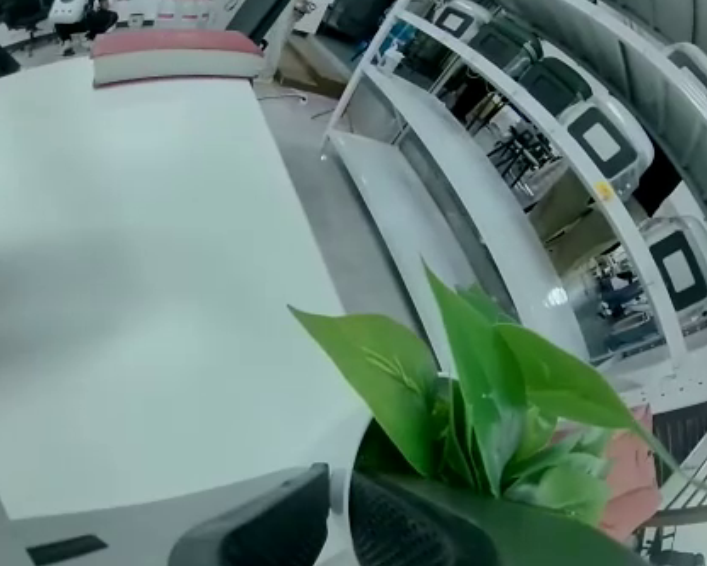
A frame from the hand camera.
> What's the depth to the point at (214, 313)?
Somewhere near 19 centimetres.
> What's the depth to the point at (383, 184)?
Somewhere near 167 centimetres.
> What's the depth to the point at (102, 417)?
Somewhere near 11 centimetres.
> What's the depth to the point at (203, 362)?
Somewhere near 17 centimetres.
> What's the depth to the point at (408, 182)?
Somewhere near 183 centimetres.
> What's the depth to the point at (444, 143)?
Somewhere near 121 centimetres.
